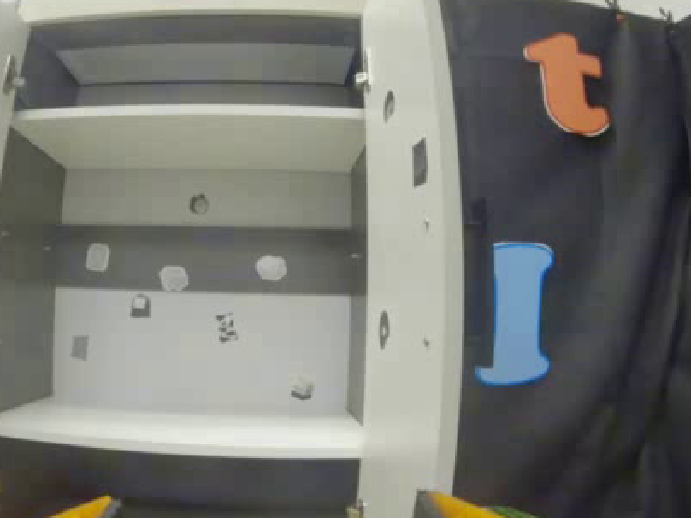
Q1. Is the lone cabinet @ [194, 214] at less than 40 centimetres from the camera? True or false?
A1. false

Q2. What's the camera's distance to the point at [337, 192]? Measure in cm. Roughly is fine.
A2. 93 centimetres

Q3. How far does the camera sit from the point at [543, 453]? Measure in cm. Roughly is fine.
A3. 100 centimetres

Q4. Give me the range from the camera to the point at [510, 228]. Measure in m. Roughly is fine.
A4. 1.03 metres

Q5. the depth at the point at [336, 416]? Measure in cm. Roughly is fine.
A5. 89 centimetres

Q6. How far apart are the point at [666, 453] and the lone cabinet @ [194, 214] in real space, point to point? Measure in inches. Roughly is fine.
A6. 44 inches

